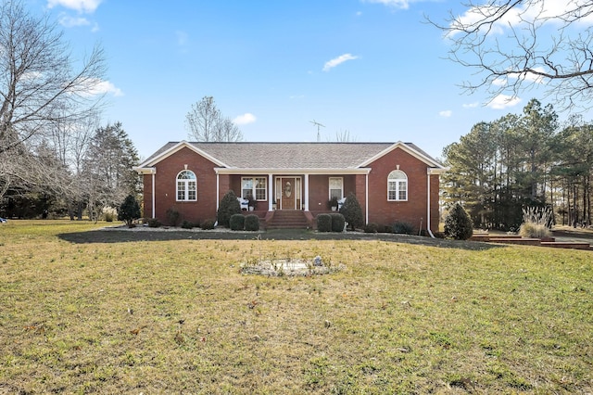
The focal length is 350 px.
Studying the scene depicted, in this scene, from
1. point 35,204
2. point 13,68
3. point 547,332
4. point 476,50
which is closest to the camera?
point 547,332

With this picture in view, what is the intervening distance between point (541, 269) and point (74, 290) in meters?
10.6

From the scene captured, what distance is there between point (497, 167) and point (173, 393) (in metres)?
39.1

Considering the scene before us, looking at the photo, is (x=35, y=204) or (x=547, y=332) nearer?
(x=547, y=332)

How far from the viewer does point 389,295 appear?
6340mm

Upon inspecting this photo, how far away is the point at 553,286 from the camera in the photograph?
7.06m

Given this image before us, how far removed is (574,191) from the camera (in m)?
36.1

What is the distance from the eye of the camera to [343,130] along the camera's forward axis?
47000 mm

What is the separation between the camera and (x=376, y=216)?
70.1ft

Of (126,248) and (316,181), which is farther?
(316,181)

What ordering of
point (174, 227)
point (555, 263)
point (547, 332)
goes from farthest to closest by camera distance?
point (174, 227)
point (555, 263)
point (547, 332)

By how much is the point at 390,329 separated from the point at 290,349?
57.0 inches

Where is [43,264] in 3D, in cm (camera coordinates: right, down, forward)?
(-632, 167, 869)

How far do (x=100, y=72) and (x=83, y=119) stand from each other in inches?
103

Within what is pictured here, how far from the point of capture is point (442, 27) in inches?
217

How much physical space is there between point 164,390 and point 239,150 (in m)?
22.2

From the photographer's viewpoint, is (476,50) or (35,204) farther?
(35,204)

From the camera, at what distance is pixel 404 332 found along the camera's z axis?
15.2 ft

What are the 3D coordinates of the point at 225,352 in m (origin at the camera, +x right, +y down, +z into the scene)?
(-0.83, 1.83, 4.10)

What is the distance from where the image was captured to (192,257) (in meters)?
9.89

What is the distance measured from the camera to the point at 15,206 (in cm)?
3344

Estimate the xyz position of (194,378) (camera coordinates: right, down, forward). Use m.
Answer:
(-1.05, 1.86, 3.58)

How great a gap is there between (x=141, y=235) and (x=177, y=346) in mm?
12784
